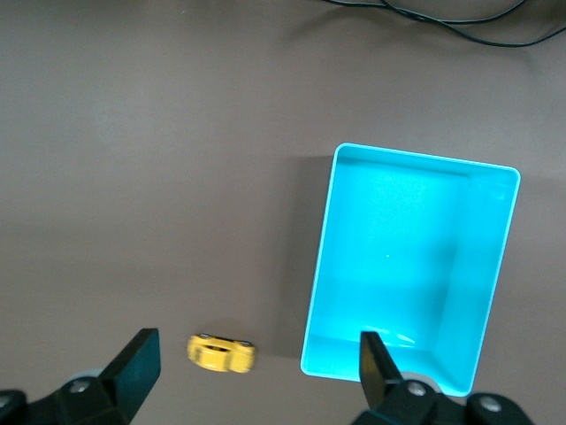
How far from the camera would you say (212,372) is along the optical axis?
590 millimetres

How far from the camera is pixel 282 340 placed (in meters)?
0.58

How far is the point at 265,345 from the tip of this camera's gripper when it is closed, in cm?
44.9

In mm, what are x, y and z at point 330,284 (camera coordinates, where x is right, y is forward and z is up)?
(74, 563, -116)

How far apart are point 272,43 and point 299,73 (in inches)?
2.36

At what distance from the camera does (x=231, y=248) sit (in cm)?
56.2

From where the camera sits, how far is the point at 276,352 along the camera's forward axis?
582 millimetres

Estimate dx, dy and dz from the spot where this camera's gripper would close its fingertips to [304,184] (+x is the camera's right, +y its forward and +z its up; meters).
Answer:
(0.042, 0.383, 0.106)

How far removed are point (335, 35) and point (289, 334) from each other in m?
0.48

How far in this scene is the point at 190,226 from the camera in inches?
22.01

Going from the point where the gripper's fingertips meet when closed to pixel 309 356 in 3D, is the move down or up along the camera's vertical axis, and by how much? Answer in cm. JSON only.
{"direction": "down", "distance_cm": 15.6}

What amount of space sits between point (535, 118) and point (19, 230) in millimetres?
852

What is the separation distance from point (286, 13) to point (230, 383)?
2.009 ft

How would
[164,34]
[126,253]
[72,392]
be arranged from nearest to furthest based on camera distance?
[72,392] < [164,34] < [126,253]

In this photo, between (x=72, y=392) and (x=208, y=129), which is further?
(x=208, y=129)

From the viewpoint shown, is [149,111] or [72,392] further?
[149,111]

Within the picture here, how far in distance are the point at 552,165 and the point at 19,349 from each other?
0.94 meters

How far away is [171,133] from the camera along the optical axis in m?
0.54

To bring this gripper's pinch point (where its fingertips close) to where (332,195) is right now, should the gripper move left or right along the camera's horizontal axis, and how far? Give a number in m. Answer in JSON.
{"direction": "right", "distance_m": 0.087}

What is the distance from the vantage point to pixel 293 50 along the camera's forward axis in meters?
0.52

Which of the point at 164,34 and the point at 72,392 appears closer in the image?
the point at 72,392

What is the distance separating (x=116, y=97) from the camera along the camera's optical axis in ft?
1.76

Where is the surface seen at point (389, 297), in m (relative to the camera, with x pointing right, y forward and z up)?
(0.172, 0.562, -0.138)

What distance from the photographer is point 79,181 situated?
55.5 centimetres

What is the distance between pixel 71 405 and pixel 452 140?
0.57 meters

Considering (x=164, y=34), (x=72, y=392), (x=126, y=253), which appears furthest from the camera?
(x=126, y=253)

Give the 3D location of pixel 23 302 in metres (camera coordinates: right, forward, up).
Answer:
(-0.448, 0.581, -0.151)
